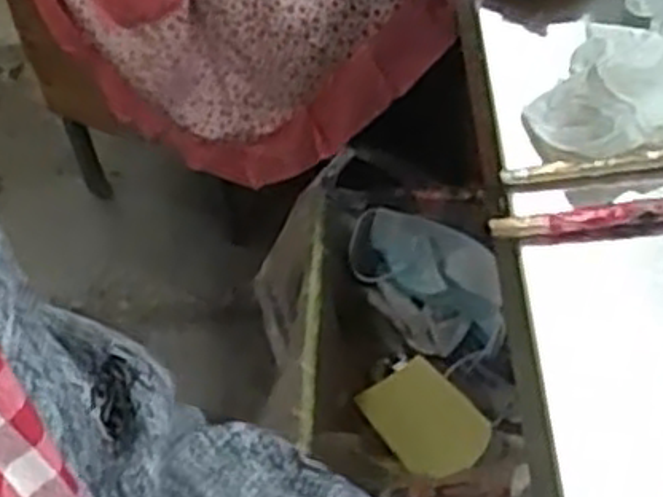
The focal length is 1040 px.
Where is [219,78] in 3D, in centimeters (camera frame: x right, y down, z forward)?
(-11.5, -17.3, 106.6)

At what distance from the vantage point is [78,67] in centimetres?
119.9

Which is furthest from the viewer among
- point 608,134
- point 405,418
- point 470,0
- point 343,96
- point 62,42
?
point 62,42

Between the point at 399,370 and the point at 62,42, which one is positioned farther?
the point at 62,42

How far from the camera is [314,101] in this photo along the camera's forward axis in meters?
1.02

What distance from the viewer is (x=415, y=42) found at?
0.89m

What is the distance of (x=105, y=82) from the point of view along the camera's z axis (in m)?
1.21

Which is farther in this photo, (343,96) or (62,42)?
(62,42)

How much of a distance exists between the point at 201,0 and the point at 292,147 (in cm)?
17.8

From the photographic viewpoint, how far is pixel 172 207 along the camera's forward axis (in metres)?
1.47

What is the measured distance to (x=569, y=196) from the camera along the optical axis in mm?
475

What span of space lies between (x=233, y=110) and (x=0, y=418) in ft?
2.99

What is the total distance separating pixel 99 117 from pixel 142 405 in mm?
1013

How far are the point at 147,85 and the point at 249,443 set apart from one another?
786mm

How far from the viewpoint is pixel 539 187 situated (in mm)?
473

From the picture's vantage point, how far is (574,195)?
476 mm

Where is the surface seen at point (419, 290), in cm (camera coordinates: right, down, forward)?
(7.9, 3.8, 93.3)

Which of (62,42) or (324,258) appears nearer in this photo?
(324,258)

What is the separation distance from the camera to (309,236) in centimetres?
95.6

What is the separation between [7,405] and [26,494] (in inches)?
0.81

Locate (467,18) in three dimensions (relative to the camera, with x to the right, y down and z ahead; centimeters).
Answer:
(7.2, -12.2, 55.8)

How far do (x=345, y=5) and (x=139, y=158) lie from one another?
2.030ft

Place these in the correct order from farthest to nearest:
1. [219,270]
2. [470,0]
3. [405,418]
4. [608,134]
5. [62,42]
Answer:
[219,270] → [62,42] → [405,418] → [470,0] → [608,134]
